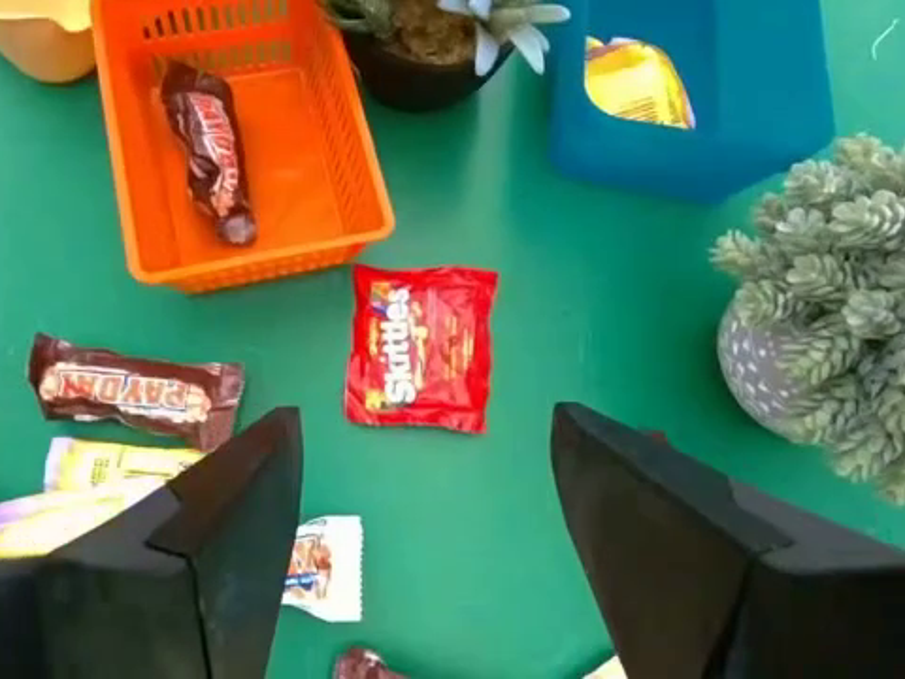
If the photo were rotated 360 degrees, which side would the dark brown candy bar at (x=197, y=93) end up on, left or right?

Left

Sweeping across the picture rightward, which of the red candy packet at (x=417, y=383) or the dark brown candy bar gets touched first?

The dark brown candy bar

With y measured downward from the top of the image, whose center has the higher y number, the dark brown candy bar or the yellow packet at (x=87, y=463)?

The yellow packet

If the photo were rotated 180 degrees, which side would the yellow packet at (x=87, y=463) end up on, right or left?

Right

If I tell someone standing where the camera is to look right of the red candy packet at (x=417, y=383) to find the yellow packet at (x=87, y=463), is that correct advice?

No

Printing this photo line by line beginning at the top, would the dark brown candy bar start printing later than the red candy packet at (x=417, y=383)?

No

